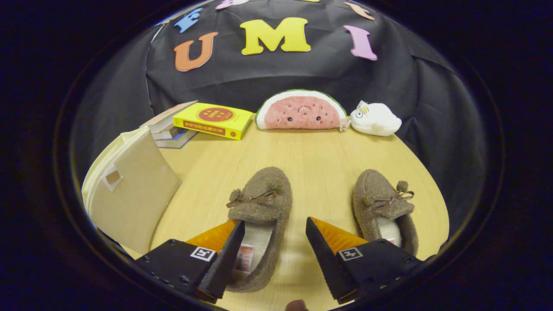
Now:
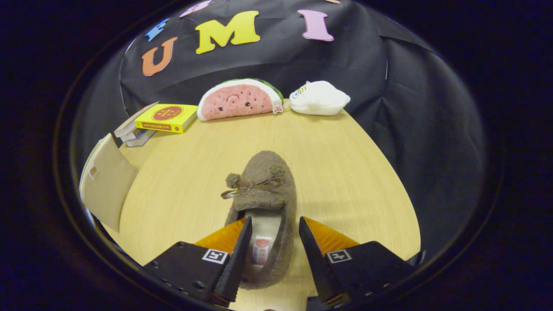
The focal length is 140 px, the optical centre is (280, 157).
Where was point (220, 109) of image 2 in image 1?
[289, 119]
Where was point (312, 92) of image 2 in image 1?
[374, 113]
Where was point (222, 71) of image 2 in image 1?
[270, 77]
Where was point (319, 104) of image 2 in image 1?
[383, 126]
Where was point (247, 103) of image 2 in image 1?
[318, 117]
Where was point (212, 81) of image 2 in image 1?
[260, 87]
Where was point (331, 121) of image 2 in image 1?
[387, 142]
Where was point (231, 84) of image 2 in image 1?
[300, 93]
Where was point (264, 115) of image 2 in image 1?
[329, 131]
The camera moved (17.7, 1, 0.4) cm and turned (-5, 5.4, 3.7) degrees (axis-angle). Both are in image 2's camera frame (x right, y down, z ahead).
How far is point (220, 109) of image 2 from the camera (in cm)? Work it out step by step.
In image 1: (289, 119)
Lens distortion: too large to triangulate
Depth by eye ≈ 40.5 cm
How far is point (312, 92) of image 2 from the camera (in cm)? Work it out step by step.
In image 1: (374, 113)
Lens distortion: too large to triangulate
Depth by eye ≈ 37.8 cm
